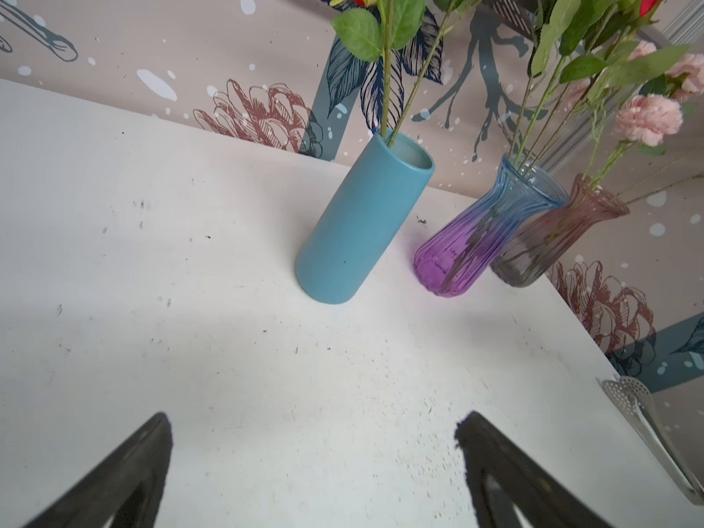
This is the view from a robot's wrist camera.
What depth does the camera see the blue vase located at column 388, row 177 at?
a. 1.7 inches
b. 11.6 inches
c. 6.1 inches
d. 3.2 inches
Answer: b. 11.6 inches
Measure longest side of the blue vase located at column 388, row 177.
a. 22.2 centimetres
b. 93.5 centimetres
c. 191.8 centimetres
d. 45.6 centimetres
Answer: a. 22.2 centimetres
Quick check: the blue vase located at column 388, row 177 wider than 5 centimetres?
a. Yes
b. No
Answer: a. Yes
